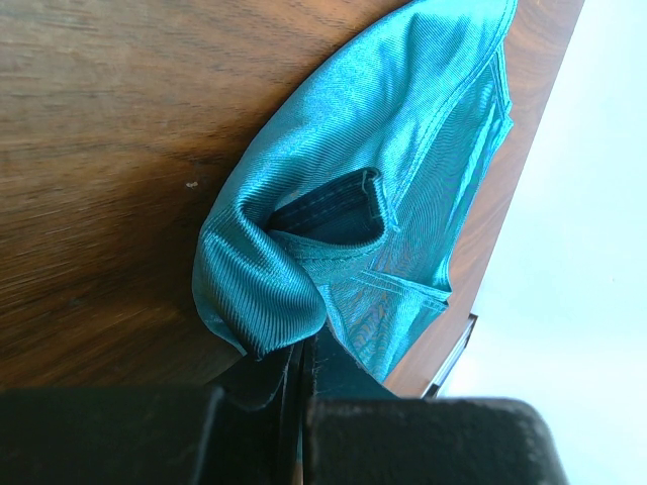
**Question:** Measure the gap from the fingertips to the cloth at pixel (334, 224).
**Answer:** 4.9 cm

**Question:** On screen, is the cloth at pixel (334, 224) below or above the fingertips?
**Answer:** above

